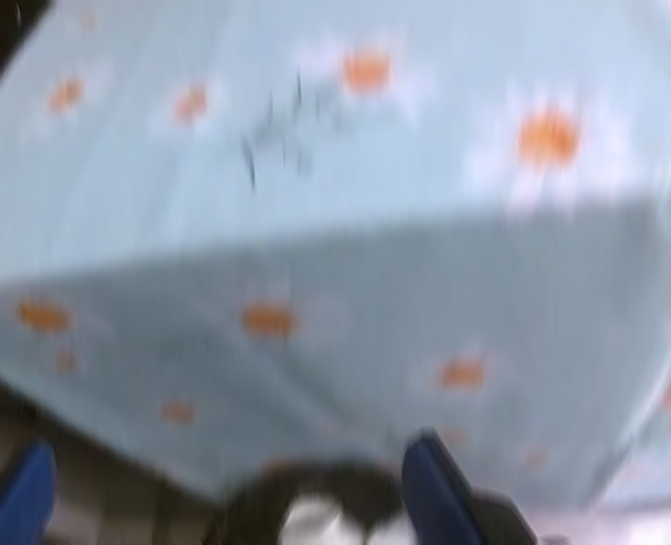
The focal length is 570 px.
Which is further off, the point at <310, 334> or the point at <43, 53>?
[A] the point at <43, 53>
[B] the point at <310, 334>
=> [A] the point at <43, 53>
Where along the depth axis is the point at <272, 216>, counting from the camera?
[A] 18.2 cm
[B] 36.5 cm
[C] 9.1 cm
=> [A] 18.2 cm
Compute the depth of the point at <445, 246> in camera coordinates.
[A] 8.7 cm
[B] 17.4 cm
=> [B] 17.4 cm
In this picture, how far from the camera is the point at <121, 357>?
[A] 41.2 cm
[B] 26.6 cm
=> [B] 26.6 cm
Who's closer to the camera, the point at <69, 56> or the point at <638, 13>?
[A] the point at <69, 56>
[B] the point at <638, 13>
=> [B] the point at <638, 13>
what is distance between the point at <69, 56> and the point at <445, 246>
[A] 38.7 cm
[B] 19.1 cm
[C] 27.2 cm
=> [C] 27.2 cm
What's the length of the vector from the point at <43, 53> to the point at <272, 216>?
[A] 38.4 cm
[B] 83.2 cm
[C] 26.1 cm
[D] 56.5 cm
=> [C] 26.1 cm
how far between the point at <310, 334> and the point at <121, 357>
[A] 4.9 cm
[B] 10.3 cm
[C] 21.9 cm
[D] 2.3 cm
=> [B] 10.3 cm
